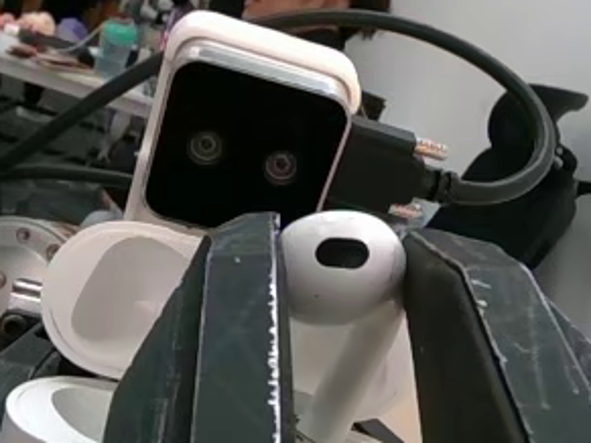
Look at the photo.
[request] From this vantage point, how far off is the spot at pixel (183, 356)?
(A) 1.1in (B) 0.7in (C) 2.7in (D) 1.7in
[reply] (C)
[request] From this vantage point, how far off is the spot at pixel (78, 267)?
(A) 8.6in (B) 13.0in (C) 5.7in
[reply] (C)
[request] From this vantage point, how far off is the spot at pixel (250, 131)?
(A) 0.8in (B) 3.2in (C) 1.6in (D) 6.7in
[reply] (D)
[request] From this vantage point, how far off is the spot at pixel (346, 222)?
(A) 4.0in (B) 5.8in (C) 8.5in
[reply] (A)
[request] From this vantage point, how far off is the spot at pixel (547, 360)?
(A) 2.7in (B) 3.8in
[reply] (A)
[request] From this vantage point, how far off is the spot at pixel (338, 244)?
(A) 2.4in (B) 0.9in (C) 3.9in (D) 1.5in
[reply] (C)
